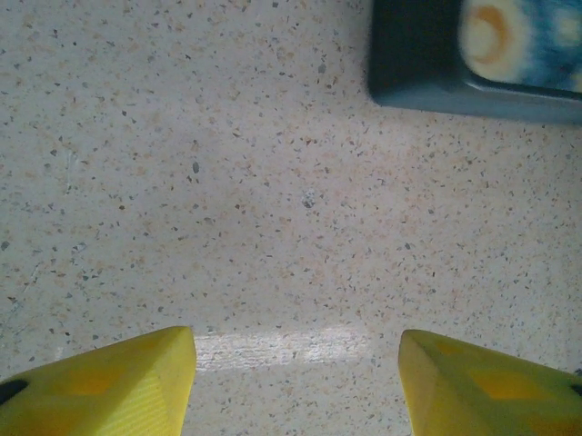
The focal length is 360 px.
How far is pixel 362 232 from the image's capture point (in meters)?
0.213

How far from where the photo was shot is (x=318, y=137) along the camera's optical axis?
0.196 meters

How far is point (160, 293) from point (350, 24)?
177mm

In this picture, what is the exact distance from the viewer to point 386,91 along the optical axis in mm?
177

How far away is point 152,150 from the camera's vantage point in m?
0.174

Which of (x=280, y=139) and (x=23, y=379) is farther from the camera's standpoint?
(x=280, y=139)

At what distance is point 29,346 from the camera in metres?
0.175

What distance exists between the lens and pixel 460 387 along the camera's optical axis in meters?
0.062

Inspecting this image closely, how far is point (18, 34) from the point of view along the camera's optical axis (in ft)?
0.500

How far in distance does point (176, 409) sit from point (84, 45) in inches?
6.31

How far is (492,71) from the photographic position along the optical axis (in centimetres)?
13.0

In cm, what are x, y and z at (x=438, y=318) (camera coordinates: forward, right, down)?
(24.0, 10.1, 6.9)

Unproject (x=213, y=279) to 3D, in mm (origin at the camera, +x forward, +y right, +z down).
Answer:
(194, -43, 34)

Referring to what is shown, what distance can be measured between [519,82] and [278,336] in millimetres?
173

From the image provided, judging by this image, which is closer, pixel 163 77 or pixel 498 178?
pixel 163 77

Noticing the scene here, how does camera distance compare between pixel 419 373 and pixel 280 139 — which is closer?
pixel 419 373

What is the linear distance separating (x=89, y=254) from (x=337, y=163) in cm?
13.9

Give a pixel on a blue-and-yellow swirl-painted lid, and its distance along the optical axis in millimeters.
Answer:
(473, 54), 127 millimeters
